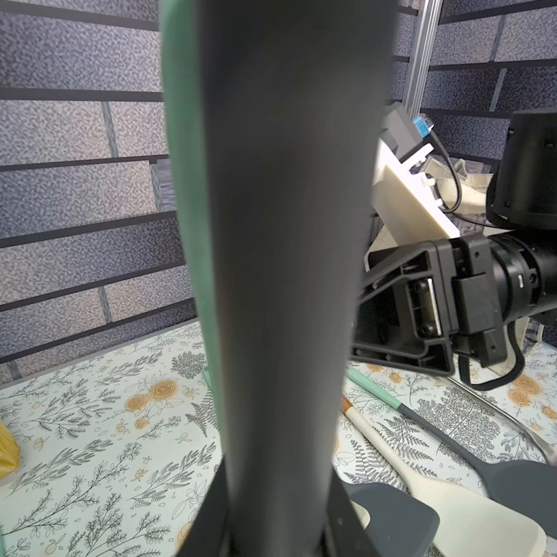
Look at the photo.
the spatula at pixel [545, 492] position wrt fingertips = 30.8 centimeters to the right, then 27.2 centimeters down, then 14.7 centimeters forward
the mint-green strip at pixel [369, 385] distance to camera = 49.2 centimeters
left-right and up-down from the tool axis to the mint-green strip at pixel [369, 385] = 15.6 centimeters to the right, then 27.8 centimeters down
